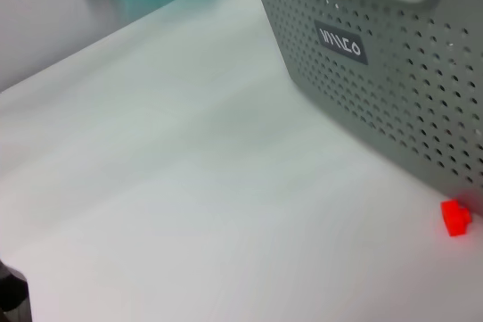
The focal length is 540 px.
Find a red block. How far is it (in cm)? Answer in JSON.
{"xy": [455, 218], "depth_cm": 33.1}
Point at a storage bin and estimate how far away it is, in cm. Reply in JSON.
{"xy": [380, 11], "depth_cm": 29.6}
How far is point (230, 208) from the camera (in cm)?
42.9
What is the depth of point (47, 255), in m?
0.470
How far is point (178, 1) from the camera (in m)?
0.837
